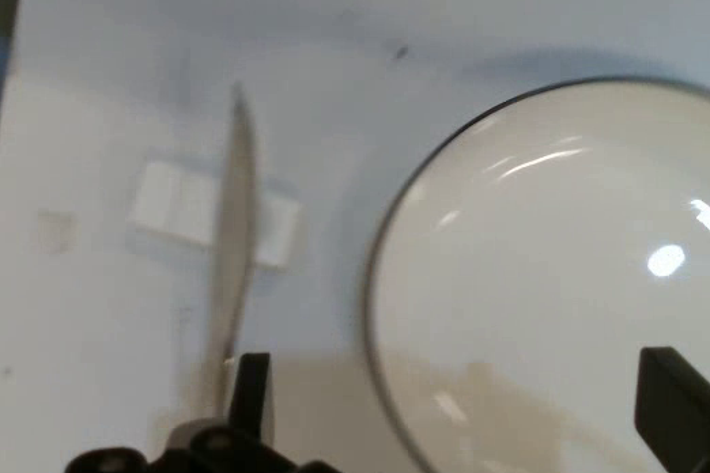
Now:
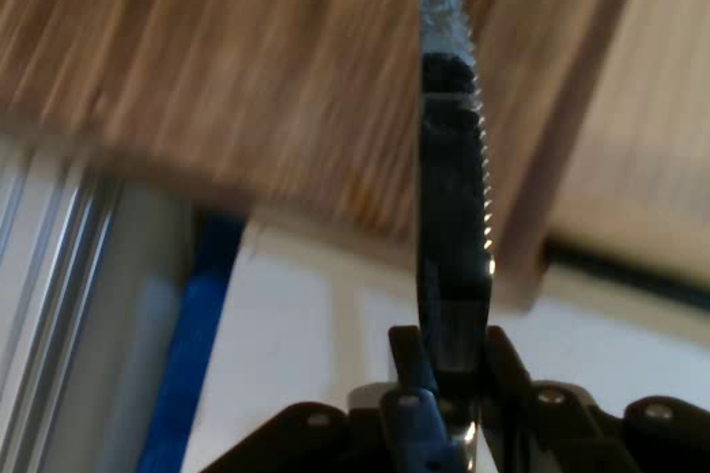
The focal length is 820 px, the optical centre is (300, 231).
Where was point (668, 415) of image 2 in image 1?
on the gripper
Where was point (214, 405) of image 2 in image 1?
[25, 59]
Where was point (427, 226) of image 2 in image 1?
moved
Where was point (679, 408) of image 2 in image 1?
on the gripper
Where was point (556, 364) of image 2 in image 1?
out of view
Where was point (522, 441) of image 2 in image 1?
on the gripper
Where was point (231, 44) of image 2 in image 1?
out of view
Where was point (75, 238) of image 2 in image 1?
out of view
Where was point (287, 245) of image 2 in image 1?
out of view
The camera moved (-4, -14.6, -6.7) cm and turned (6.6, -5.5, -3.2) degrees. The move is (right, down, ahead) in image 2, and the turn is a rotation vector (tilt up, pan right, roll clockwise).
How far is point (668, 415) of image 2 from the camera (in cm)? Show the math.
In image 1: it moves with the camera, so can't triangulate
Depth ≈ 13.5 cm
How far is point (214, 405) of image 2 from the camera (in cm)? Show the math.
In image 1: (25, 59)
Lens distortion: small
With the camera's turn undone = (25, 59) rotated by (-6.6, 5.5, 3.2) degrees = (121, 147)
Disparity in y = 147 - 405 = -258 px
Pixels from centre = 147 - 231 = -84 px
Depth = (focal length * move down - pixels from centre * move ahead) / disparity = (820 * (-14.6) - (-84) * (-6.7)) / (-258) = (-11972 - 562.8) / (-258) = -12534.8 / (-258) = 48.6 cm
